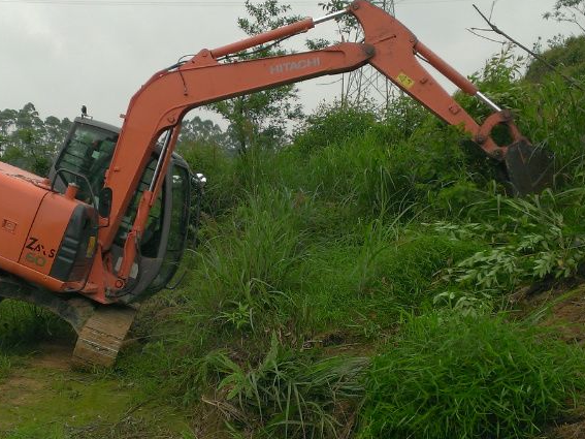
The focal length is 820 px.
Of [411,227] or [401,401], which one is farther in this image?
[411,227]

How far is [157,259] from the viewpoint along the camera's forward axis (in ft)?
24.5

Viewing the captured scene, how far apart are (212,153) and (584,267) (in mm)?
7073

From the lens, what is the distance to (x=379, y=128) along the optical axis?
10667mm

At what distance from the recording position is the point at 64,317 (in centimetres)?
690

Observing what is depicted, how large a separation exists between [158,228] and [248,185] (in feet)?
11.5

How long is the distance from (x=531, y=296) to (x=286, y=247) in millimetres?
1806

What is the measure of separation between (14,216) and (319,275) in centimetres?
250

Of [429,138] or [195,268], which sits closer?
[195,268]

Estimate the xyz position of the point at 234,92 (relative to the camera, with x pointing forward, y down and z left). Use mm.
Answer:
(6889, -1066, 485)

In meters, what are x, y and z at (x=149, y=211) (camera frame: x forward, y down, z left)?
(7.17, -0.07, 1.26)

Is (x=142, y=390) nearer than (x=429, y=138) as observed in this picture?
Yes

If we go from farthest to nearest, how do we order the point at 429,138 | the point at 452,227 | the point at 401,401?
1. the point at 429,138
2. the point at 452,227
3. the point at 401,401

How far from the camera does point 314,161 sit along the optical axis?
10.0 m

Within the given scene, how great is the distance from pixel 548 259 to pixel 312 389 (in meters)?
2.11

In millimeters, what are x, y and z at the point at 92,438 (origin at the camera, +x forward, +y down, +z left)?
(5294, 1431, 1305)

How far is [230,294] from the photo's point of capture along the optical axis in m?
6.10

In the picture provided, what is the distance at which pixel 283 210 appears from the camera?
24.0 feet

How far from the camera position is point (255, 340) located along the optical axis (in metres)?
5.45

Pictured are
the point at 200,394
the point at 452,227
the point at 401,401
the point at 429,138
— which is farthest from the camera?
the point at 429,138

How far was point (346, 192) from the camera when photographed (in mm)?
8937

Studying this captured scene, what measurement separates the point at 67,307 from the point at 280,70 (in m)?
2.70

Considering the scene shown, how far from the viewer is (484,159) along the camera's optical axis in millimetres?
7950
